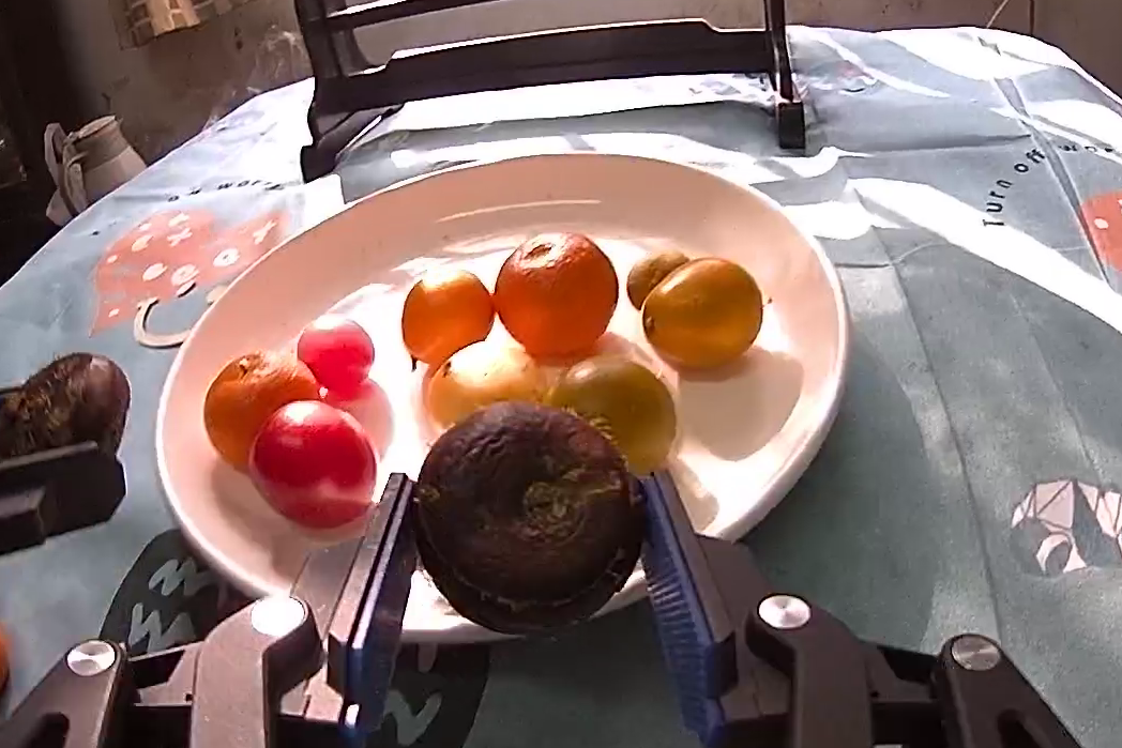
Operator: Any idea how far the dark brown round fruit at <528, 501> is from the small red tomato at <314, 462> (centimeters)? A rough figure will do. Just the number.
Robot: 10
